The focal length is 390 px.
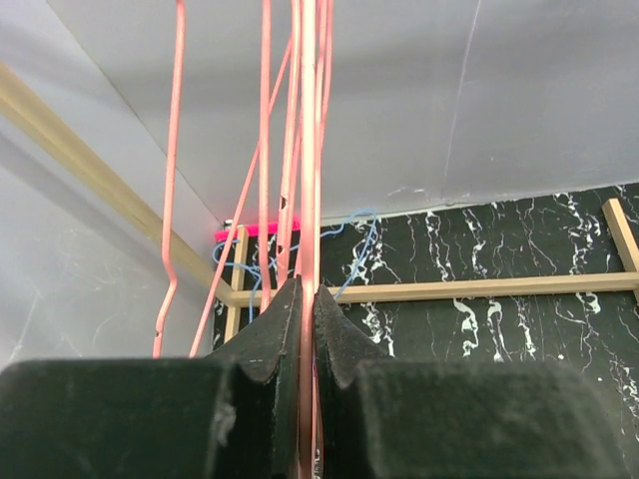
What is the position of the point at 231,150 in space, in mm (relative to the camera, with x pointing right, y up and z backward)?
(-118, 134, -572)

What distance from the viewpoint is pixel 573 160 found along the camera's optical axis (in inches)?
23.00

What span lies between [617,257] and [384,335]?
362 mm

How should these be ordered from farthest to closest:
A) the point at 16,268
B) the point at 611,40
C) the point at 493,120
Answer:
the point at 493,120, the point at 611,40, the point at 16,268

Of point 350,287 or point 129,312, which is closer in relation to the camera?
point 129,312

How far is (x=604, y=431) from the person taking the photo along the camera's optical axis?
31 mm

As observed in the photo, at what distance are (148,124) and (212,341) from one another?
340 mm

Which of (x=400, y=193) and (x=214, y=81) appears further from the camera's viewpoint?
(x=400, y=193)

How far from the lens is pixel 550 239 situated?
60.2 cm

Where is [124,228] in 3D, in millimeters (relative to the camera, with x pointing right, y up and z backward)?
(-219, 16, -455)

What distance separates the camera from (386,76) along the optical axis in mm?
467

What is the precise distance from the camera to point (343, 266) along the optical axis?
646 mm

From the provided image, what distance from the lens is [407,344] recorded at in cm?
56.9

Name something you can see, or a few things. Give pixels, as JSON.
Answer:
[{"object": "pink-red wire hanger", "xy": [308, 150]}]

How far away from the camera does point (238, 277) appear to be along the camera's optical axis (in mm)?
646

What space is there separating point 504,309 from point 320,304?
21.04 inches

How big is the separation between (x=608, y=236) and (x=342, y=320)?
2.156ft

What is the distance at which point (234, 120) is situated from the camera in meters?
0.522
